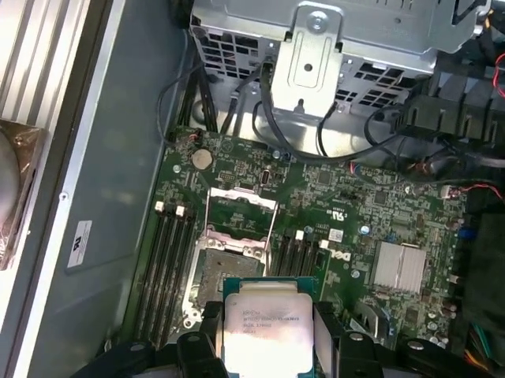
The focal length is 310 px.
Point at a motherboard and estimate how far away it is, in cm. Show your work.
Pixel: (239, 210)
Endpoints: (145, 230), (448, 292)
Size in pixels = sqrt((448 - 145)^2 + (292 - 230)^2) = 309 px
Actual size: about 30.2 cm
Distance = focal length * actual size / size in pixels = 310 * 30.2 / 309 = 30.3 cm
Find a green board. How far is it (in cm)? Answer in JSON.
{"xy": [325, 204], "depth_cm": 30.9}
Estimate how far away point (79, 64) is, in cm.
16.8
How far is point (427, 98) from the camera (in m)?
0.24
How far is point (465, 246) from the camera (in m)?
0.30
